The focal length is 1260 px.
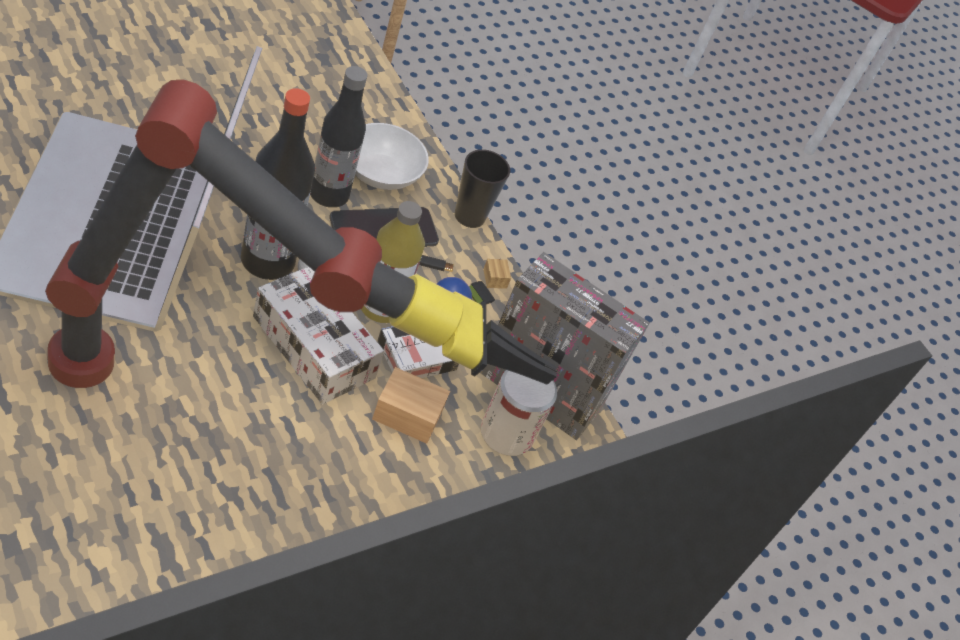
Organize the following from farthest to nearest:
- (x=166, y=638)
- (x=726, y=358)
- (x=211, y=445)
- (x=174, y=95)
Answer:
1. (x=726, y=358)
2. (x=211, y=445)
3. (x=174, y=95)
4. (x=166, y=638)

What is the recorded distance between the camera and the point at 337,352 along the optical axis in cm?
159.5

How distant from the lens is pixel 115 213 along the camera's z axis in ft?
4.31

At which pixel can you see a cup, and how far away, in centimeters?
(480, 186), 180.1 centimeters

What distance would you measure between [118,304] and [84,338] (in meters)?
0.14

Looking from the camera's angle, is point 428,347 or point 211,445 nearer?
point 211,445

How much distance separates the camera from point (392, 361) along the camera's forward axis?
1.67 m

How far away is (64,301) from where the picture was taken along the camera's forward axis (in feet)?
4.67

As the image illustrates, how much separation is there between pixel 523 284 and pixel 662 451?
1.708ft

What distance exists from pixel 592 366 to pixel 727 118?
185.8 cm

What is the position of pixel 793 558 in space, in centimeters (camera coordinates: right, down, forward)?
(61.1, 46.5, 244.9)

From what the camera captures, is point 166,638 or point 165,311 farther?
point 165,311

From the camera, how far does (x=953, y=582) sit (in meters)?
2.51

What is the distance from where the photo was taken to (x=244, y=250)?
1.71 metres

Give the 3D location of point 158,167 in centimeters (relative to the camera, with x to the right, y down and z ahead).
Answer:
(-32.0, -15.2, 125.2)

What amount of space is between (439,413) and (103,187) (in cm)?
57.4

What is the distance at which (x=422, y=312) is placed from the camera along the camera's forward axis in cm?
130.3

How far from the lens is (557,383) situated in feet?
5.36
